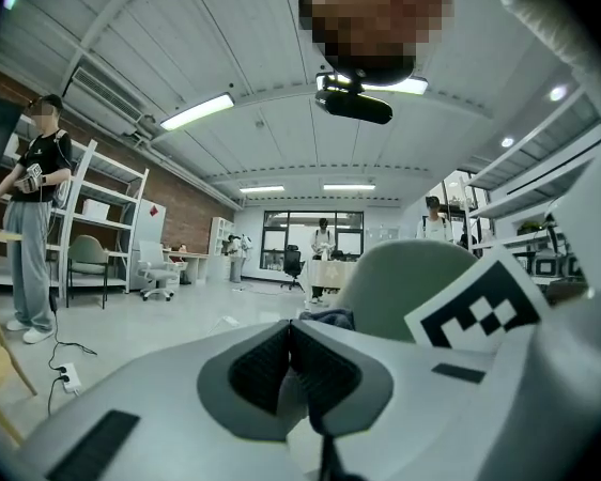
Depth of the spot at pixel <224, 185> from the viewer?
4.4 m

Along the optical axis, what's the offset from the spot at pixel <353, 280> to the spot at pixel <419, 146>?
2.1 m

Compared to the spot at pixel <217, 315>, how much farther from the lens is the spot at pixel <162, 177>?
0.9 m

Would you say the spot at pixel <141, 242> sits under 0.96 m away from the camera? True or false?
false

